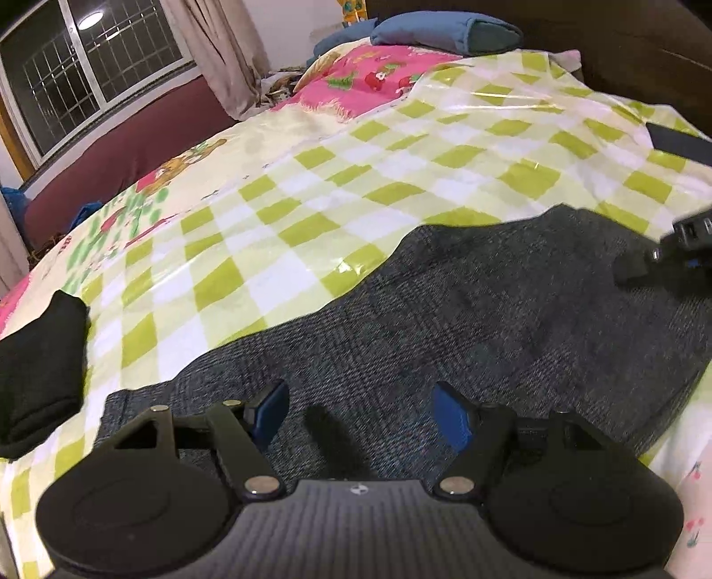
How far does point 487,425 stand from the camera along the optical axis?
0.086 m

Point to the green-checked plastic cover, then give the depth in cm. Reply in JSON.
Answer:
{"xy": [512, 147], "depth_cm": 35.4}

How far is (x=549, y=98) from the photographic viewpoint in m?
0.417

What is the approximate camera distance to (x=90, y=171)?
1439mm

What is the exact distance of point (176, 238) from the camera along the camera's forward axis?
0.442 meters

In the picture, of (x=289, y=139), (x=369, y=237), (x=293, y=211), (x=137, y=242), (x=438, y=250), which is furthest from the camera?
(x=289, y=139)

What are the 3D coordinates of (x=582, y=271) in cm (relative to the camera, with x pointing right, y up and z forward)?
(16.0, 2.7, 19.8)

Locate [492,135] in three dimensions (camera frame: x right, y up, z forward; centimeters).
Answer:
(19.0, 24.5, 39.6)

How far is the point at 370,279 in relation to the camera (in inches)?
9.34

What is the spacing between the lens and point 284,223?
0.375m

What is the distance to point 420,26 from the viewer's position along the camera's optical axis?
555mm

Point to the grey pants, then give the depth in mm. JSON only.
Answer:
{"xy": [445, 321], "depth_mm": 199}

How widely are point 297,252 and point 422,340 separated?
0.565 ft

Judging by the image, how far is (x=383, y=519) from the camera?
5.1cm

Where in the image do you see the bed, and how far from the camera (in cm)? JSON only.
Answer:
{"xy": [312, 187], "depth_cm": 44.7}

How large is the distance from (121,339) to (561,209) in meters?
0.467

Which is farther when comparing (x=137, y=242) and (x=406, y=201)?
(x=137, y=242)

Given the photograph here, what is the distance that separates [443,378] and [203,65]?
85.87 inches

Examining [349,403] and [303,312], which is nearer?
[349,403]

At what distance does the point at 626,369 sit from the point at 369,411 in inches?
5.89

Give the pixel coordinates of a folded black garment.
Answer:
[38, 374]
